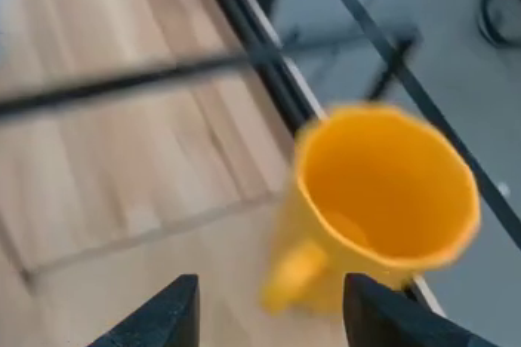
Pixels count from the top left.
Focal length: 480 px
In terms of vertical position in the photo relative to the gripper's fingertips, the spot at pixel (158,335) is further down.
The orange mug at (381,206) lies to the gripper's right.
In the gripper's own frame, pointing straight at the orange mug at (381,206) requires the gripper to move down.
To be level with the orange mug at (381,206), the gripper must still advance 155mm.
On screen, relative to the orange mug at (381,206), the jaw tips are lower.
